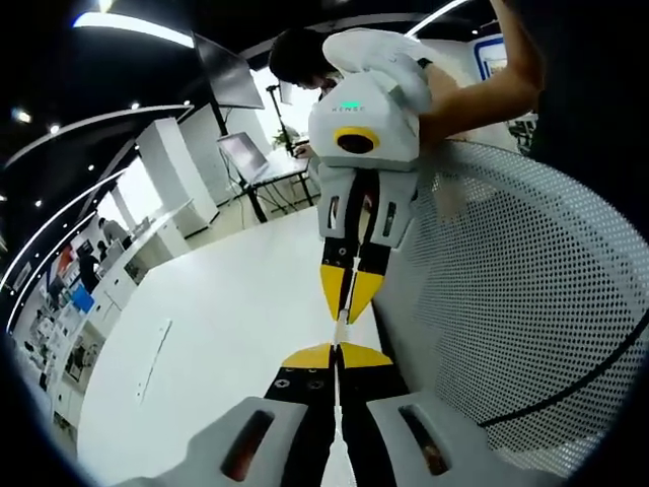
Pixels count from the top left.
1. Depth estimate for pixel [163, 251], please.
2.586 m
2. Let me know the depth of pixel [486, 219].
0.146 m
3. How far apart, point to point, are pixel [187, 86] and pixel [499, 322]?
5.090 m
4. Determine whether pixel [285, 177] is located at a distance greater than 0.4 m from the camera. True or false?
true
5. Estimate the camera's range to pixel [499, 322].
0.134 m
6. Camera distance of pixel [470, 297]?
0.170 m
